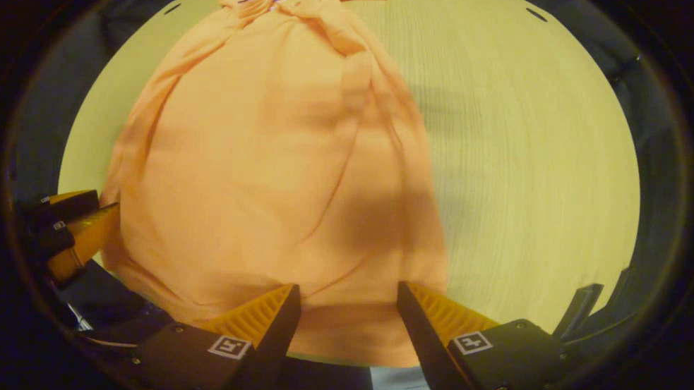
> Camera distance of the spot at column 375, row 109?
14.1 cm
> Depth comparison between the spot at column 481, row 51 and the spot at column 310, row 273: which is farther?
the spot at column 481, row 51
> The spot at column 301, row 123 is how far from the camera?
14.3 cm
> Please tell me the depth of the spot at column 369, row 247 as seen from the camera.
13.7 cm
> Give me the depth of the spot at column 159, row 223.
14.0 cm
